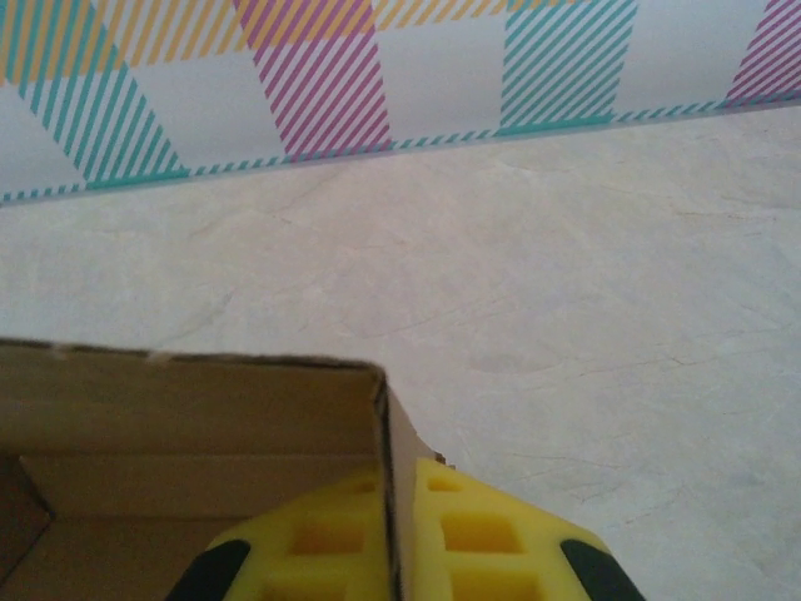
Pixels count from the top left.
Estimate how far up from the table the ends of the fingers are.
5.6 in
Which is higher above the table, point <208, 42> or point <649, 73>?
Point <208, 42>
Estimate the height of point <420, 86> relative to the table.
1.4 in
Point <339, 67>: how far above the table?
2.2 in
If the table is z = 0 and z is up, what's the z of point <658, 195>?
0.0 in
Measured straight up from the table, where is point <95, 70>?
3.1 in
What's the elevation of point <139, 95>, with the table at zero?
2.3 in
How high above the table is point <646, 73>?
0.8 in
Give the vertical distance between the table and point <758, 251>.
0.0 in
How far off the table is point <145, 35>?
3.8 in
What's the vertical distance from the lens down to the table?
9.3 in
